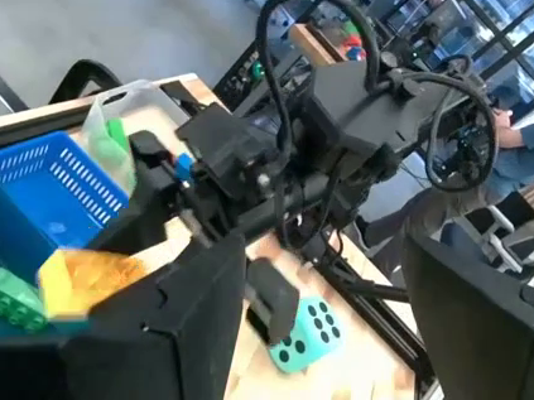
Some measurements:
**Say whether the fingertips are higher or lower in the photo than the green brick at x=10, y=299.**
The fingertips are higher in the photo.

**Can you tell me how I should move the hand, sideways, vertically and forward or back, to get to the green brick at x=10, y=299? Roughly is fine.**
You'd move 262 millimetres to the left, 171 millimetres down and 204 millimetres forward.

